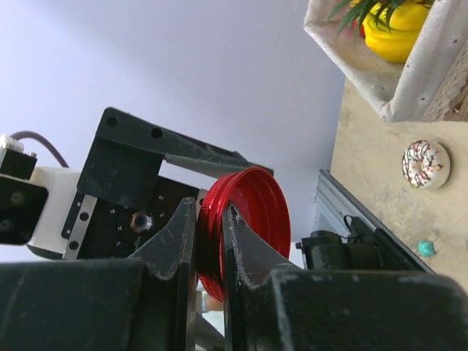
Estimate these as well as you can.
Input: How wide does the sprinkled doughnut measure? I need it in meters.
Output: The physical width of the sprinkled doughnut comes out to 0.061 metres.
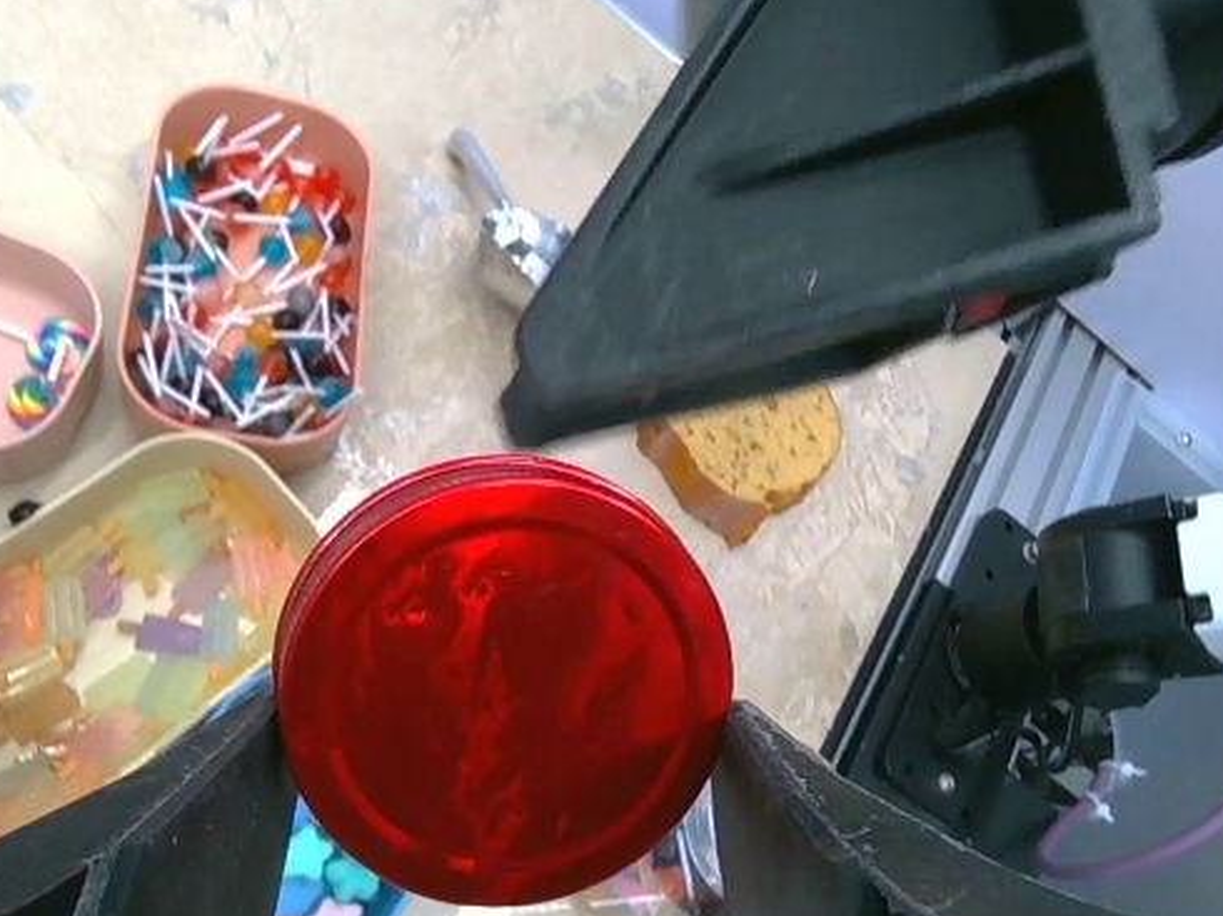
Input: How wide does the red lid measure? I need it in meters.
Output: The physical width of the red lid comes out to 0.060 metres.
